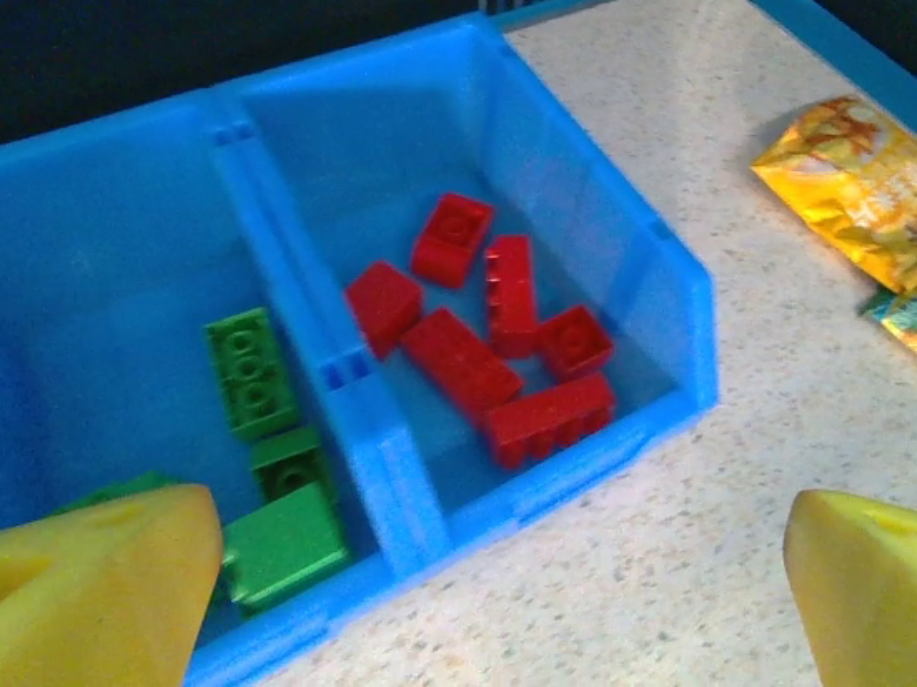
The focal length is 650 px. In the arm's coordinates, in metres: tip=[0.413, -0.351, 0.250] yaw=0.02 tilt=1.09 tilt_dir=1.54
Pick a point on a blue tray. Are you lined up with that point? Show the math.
Blue tray: at (676, 330)
Going straight down, the gripper lands at: (447, 666)
Gap right in the image ≈ 0.094 m
Gap up in the image ≈ 0.128 m
Image right, in the arm's axes = (cos(yaw), sin(yaw)) = (cos(0.02), sin(0.02)) = (1.000, 0.020)
Image up, in the arm's axes = (-sin(yaw), cos(yaw)) = (-0.020, 1.000)
Move = gap right * image right + gap up * image up = 0.094 * (1.000, 0.020) + 0.128 * (-0.020, 1.000) = (0.091, 0.130) m
Goal = tip + move = (0.413, -0.351) + (0.091, 0.130) = (0.504, -0.221) m
Distance to move = sqrt(0.091^2 + 0.130^2) = 0.159 m
Lined up (within 0.02 m)? 0.159 >= 0.02, so no
